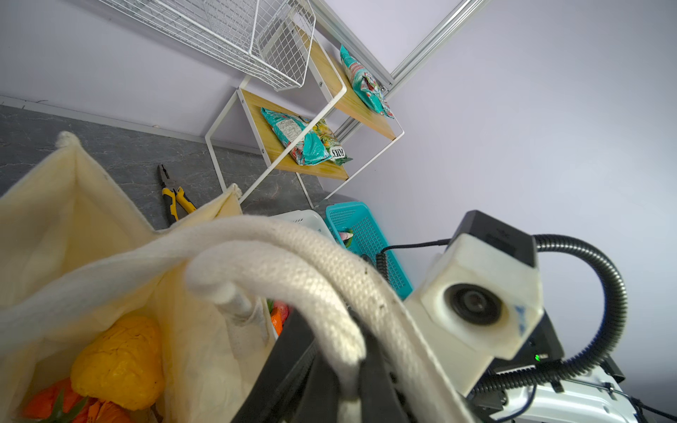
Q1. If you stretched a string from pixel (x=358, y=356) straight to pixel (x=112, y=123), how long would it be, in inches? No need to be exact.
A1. 24 inches

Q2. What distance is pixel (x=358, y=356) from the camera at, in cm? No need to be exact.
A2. 7 centimeters

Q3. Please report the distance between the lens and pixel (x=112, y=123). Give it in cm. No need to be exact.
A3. 45 centimeters

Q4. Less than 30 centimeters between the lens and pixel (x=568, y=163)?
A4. nope

